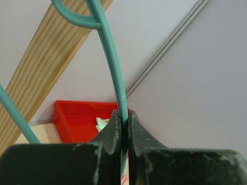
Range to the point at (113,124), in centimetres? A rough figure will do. It's roughly 11 cm from the lens.
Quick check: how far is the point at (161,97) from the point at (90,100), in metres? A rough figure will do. Best guess: 0.35 m.
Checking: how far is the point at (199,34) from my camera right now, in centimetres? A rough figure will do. It's roughly 74 cm from the lens.
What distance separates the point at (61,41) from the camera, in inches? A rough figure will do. It's roughly 7 in from the lens.
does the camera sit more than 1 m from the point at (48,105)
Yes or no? no
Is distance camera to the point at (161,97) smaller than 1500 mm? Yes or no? yes
